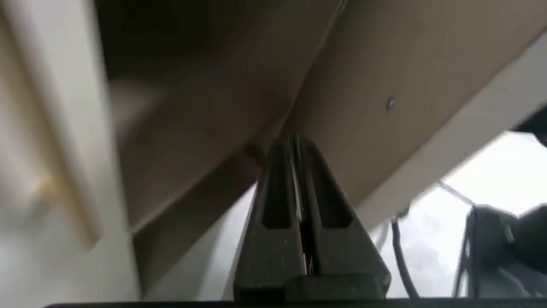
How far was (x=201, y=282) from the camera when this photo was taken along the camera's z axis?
624 mm

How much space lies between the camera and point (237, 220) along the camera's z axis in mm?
755

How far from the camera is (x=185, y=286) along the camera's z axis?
60.7cm
